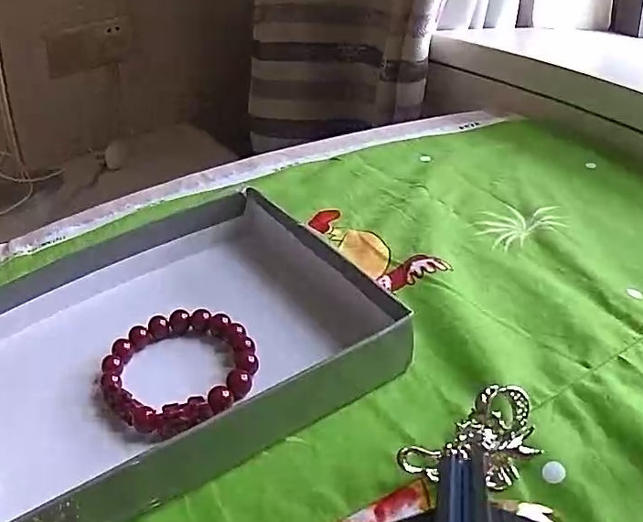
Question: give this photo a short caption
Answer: bracelet in a box, shiny ornament by the gripper

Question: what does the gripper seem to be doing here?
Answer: it seems to be reaching for or holding the shiny metal ornament, maybe to put it in the open box.

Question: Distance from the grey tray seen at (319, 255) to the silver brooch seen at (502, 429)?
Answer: The vector from the silver brooch seen at (502, 429) to the grey tray seen at (319, 255) has a length of 13.6 centimeters.

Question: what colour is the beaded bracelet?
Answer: it's dark red.

